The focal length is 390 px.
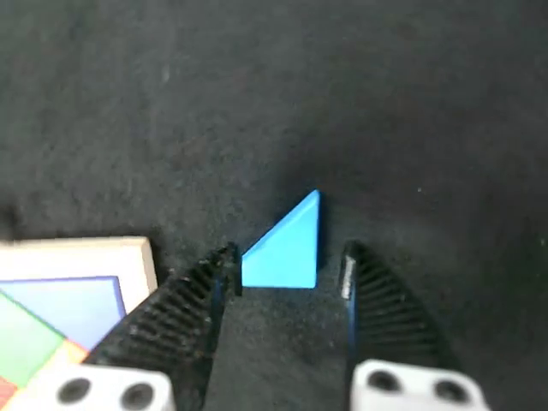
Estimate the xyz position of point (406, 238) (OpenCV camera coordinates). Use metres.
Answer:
(0.049, 0.014, 0.139)

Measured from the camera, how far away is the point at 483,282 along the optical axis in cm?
14.3

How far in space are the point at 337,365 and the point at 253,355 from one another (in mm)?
35

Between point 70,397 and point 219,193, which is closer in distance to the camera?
point 70,397

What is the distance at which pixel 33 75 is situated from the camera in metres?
0.129

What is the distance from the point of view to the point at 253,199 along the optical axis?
13.8 cm

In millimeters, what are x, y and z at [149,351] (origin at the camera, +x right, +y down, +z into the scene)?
(-26, 33, 85)

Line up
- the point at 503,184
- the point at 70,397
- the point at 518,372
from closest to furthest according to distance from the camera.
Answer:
the point at 70,397 < the point at 503,184 < the point at 518,372

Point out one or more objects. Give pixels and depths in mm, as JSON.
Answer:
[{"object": "tray", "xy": [103, 249], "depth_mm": 141}, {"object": "blue triangle", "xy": [289, 247], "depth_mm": 135}]

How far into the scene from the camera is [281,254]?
0.448ft

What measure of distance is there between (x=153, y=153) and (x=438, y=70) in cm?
9.6

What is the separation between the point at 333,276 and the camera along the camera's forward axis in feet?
0.479

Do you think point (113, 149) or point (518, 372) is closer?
point (113, 149)

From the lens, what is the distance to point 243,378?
0.166 m

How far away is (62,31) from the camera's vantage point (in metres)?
0.124

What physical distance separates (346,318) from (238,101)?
92 mm

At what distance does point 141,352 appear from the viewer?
8.4 cm
